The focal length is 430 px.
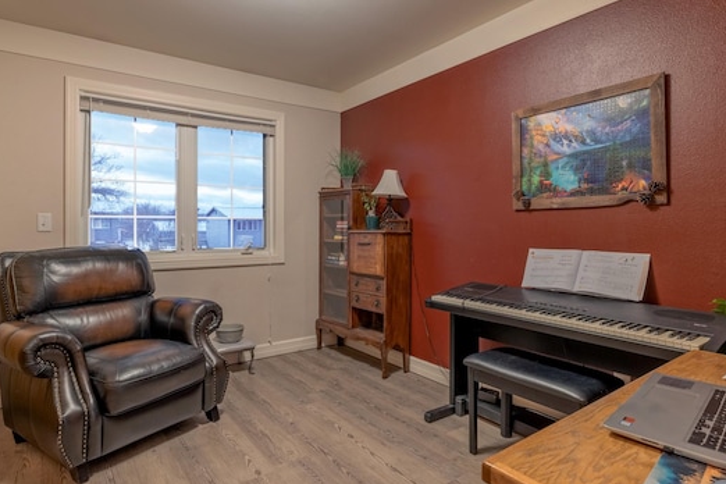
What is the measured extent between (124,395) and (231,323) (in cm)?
158

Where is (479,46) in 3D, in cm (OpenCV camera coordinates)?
(77, -130, 284)

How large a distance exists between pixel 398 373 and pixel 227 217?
1909 mm

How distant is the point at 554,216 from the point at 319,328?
228 cm

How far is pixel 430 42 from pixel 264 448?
2.80 m

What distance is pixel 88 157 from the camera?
2.95 m

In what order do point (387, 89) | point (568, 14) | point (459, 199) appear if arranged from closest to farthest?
point (568, 14), point (459, 199), point (387, 89)

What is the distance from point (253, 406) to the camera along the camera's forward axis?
2712mm

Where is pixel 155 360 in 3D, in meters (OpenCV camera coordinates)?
(-1.04, 0.59, 2.13)

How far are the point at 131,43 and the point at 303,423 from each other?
2.83 meters

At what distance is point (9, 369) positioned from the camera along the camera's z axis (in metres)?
2.11

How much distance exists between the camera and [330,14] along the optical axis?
8.52 ft

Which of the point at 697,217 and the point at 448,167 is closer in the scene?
the point at 697,217

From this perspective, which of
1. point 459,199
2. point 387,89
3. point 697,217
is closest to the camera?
point 697,217

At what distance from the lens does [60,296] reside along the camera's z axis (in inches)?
92.2

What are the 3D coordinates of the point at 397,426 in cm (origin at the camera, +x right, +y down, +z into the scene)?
(19, 104, 247)

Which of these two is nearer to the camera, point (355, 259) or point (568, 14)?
point (568, 14)

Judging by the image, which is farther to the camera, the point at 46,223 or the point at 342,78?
the point at 342,78

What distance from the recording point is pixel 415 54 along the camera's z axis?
3255 millimetres

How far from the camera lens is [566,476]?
66cm

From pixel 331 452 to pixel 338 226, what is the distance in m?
2.00

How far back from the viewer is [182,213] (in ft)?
11.1

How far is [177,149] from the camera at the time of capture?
11.0 feet
